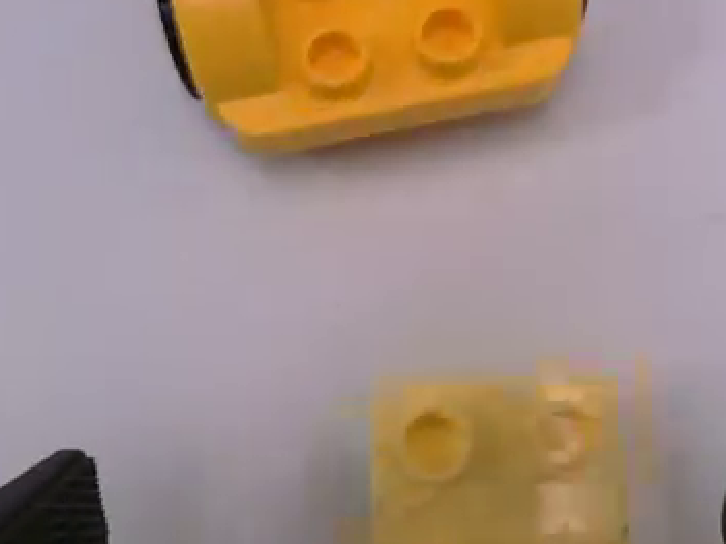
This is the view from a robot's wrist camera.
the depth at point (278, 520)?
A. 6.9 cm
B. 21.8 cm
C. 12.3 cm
C
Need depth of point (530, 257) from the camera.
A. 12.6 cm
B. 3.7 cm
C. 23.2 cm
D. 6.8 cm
A
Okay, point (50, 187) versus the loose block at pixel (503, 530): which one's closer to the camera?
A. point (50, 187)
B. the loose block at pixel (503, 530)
B
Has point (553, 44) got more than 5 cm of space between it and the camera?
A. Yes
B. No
A
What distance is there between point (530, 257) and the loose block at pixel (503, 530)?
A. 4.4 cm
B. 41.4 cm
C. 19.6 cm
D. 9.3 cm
A
